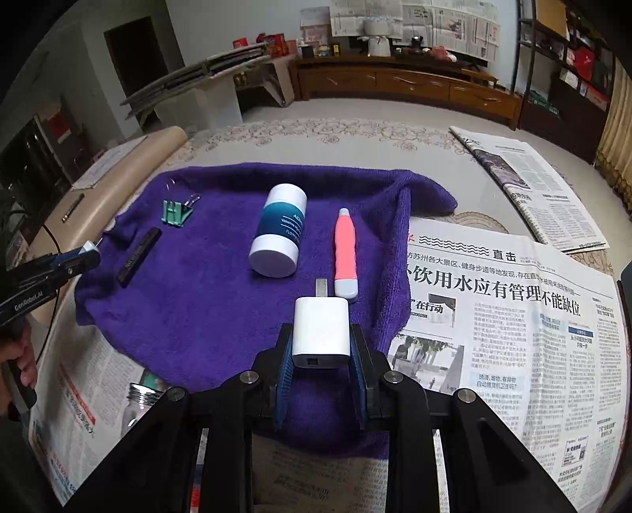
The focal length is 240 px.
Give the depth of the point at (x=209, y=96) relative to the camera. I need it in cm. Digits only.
102.5

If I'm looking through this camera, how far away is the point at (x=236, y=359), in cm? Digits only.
15.4

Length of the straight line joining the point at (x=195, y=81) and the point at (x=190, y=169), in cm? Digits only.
111.9

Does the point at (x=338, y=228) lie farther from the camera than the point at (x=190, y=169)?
no

